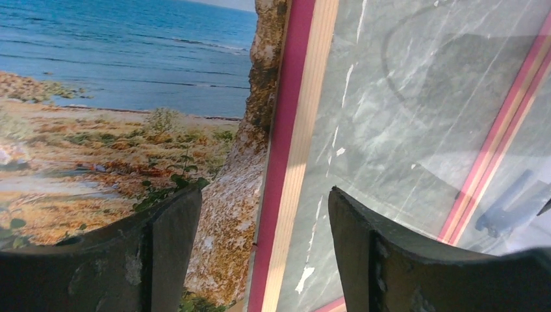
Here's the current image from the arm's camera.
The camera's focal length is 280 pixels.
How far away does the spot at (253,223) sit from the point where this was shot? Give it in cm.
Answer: About 18.8cm.
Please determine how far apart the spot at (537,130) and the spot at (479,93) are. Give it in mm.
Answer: That's roughly 254mm.
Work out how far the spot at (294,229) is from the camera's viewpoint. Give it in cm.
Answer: Estimated at 22.1cm.
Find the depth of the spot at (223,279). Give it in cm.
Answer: I'd say 19.6cm.
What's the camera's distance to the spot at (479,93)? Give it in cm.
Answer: 28.4cm or so.
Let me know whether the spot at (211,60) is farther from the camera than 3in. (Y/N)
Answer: Y
